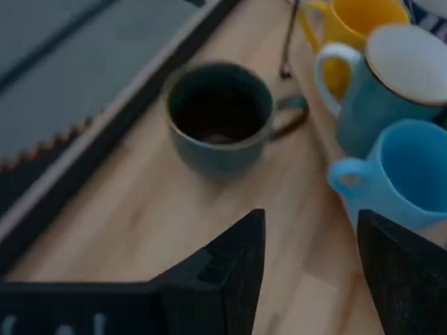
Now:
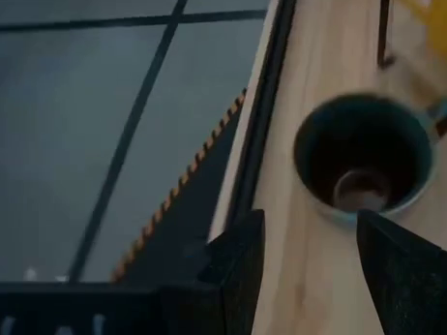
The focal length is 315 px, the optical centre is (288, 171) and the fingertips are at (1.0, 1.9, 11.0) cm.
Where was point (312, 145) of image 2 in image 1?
[191, 92]
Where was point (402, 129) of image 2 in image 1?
[258, 99]
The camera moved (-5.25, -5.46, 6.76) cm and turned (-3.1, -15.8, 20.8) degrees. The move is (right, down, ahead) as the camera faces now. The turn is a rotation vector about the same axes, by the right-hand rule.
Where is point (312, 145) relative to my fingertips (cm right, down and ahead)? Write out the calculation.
Match in image 1: (191, 92)
Lens distortion: small
Corrected for the turn = (191, 92) rotated by (3.1, 15.8, -20.8) degrees = (255, 102)
Parallax in x = 255 - 312 = -57 px
Pixels from centre = 255 - 288 = -33 px
Depth = (focal length * move right - pixels from centre * move ahead) / parallax = (315 * (-5.25) - (-33) * 6.76) / (-57) = (-1653.75 - (-223.08)) / (-57) = -1430.67 / (-57) = 25.1 cm
Right of the camera = (x - centre x) * depth / focal length = (312 - 288) * 25.1 / 315 = 1.9 cm
Down from the camera = (y - centre y) * depth / focal length = (145 - 171) * 25.1 / 315 = -2.1 cm
Offset = (right, down, depth) - fingertips = (1.9, -2.1, 25.1) - (1.0, 1.9, 11.0) = (0.9, -4.0, 14.1) cm
If I closed now, would that point be between the fingertips? no
